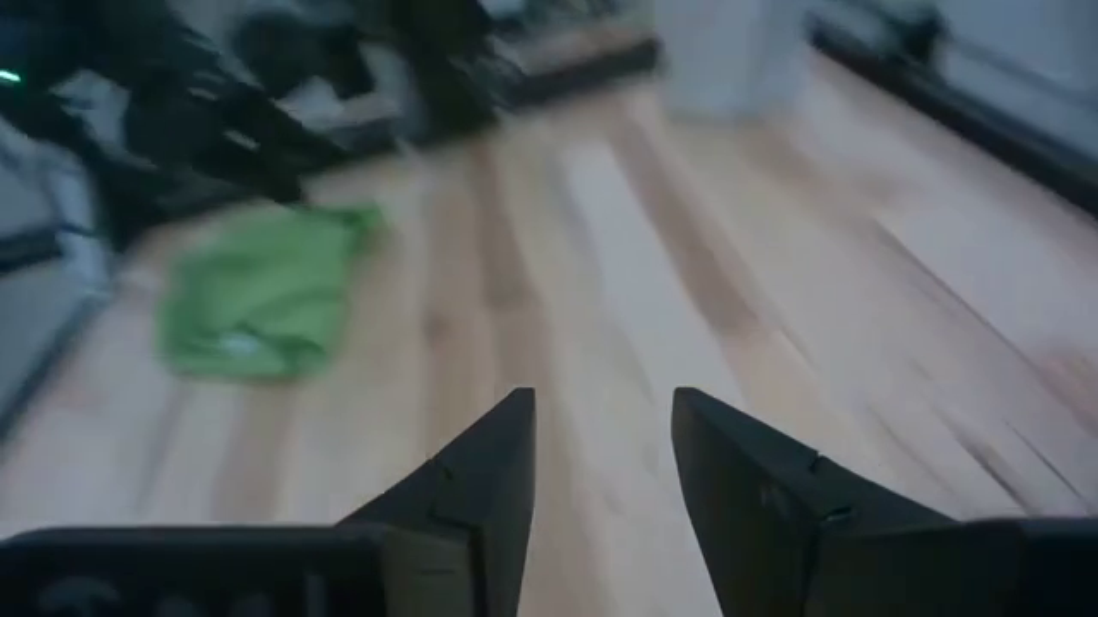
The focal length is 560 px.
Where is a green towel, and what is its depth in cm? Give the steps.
Pixel: (253, 309)
Edges: (168, 291), (345, 291)
Size in the image = 345 - 168 = 177 px
Physical size ≈ 12.1 cm
Depth = focal length * physical size / size in the image = 560 * 12.1 / 177 = 38.3 cm
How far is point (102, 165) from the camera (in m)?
0.53
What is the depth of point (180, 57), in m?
0.37
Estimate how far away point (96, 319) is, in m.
0.50
